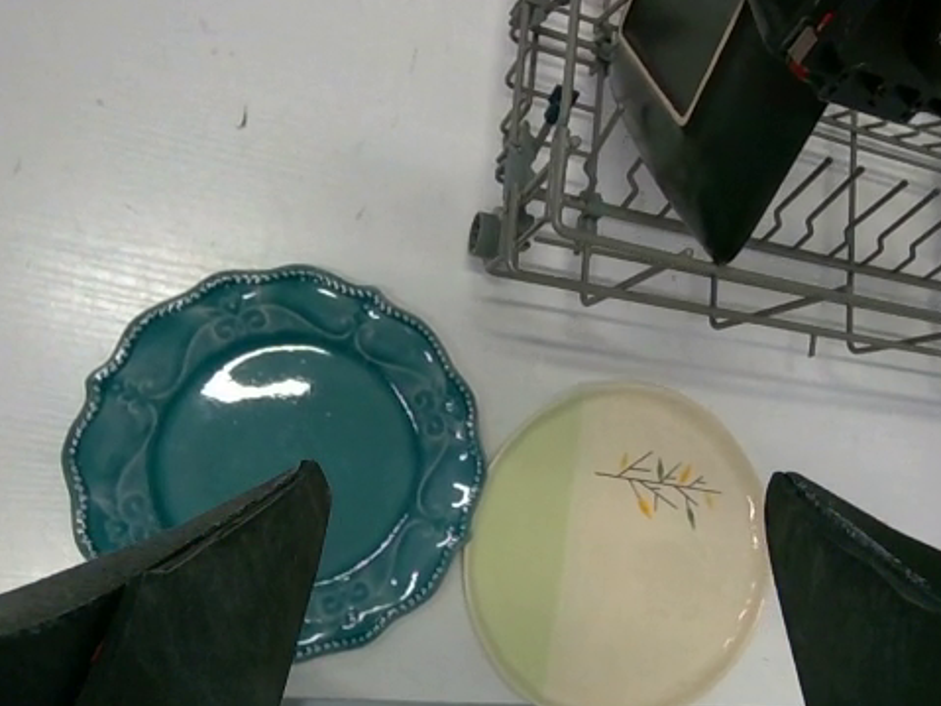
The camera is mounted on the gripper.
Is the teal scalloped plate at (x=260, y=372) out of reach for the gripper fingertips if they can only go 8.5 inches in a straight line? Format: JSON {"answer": true}
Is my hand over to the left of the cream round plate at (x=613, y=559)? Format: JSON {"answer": true}
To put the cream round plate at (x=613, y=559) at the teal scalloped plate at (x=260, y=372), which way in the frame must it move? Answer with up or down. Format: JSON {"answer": "up"}
